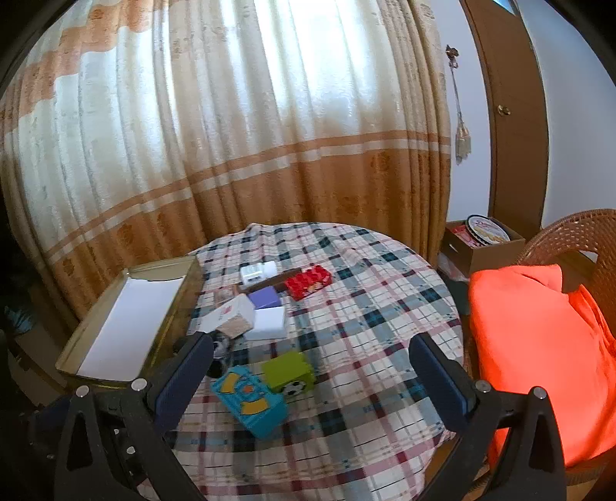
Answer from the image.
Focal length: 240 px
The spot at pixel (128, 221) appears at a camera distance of 65 cm.
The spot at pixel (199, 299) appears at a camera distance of 37 cm.
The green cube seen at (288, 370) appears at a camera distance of 20 cm.
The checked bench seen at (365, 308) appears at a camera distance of 28 cm.
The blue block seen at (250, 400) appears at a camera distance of 17 cm.
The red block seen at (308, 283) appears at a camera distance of 33 cm.
